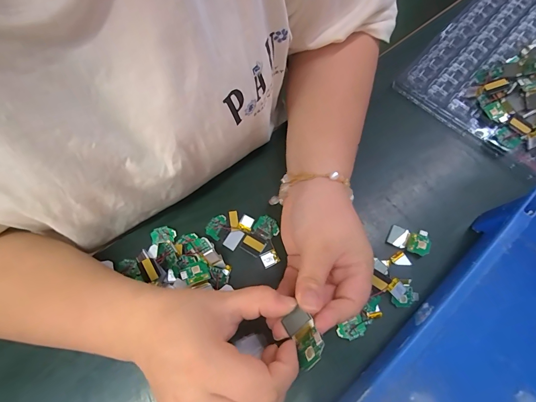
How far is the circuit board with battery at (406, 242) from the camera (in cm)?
31.5
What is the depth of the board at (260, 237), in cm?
32.1
